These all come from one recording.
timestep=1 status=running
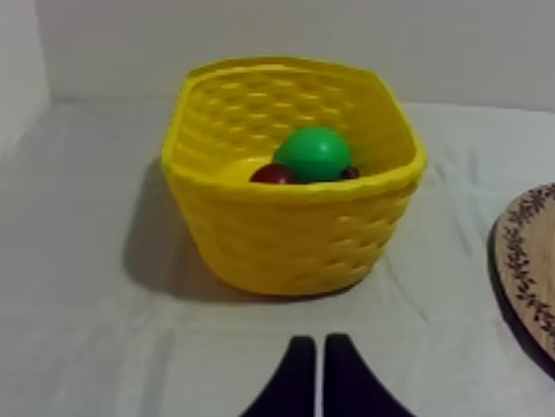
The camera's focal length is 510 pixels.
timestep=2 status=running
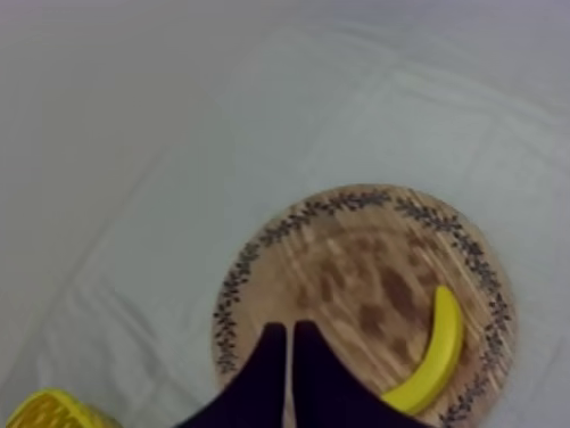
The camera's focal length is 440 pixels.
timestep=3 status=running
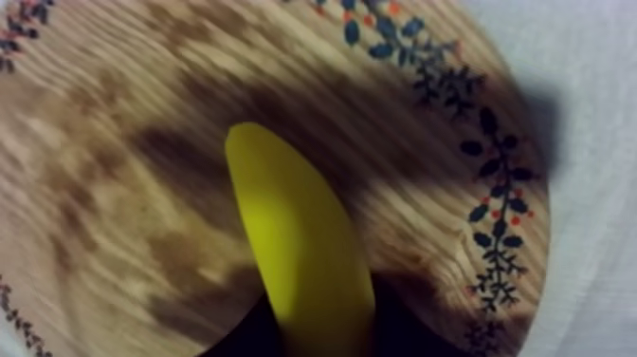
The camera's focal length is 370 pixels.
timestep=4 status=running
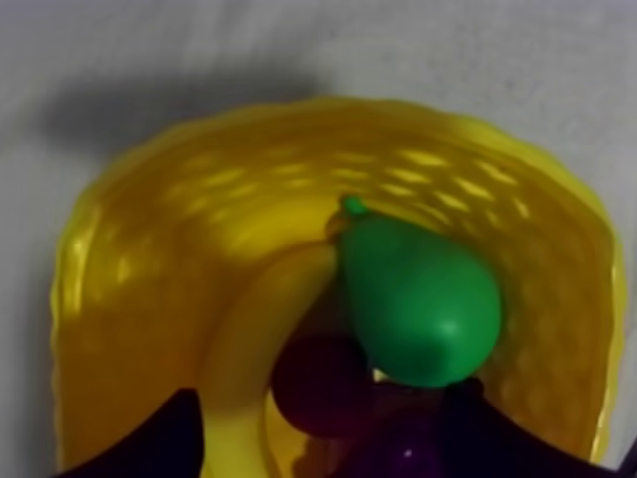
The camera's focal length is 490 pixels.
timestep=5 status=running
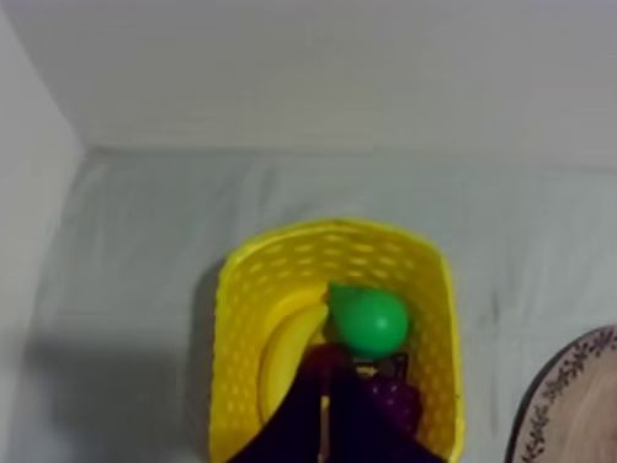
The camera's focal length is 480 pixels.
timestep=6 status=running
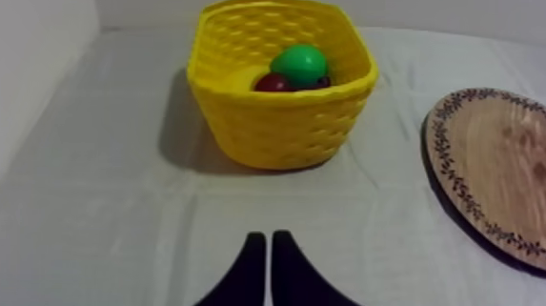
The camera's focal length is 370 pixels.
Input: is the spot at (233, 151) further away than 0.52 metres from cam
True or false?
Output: False
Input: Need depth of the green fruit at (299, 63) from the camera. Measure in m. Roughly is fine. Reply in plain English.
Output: I'd estimate 0.44 metres.
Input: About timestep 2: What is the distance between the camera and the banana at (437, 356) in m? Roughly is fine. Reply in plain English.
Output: It's about 0.37 metres away.
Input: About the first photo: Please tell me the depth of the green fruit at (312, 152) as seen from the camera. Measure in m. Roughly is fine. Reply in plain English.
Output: The camera is 0.44 metres from the green fruit at (312, 152).
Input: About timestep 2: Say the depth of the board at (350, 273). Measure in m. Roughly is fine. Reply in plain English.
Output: It's roughly 0.46 metres from the lens.
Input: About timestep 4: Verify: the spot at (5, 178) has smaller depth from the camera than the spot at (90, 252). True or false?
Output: False
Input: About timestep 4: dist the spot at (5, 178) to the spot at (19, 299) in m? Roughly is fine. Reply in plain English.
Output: Close to 0.07 metres.
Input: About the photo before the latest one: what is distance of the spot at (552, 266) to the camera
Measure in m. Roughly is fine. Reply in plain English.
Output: Roughly 0.47 metres.
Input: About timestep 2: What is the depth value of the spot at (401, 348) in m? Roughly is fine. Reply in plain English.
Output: About 0.41 metres from the camera.
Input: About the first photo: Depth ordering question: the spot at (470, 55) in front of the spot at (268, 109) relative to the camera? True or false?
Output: False
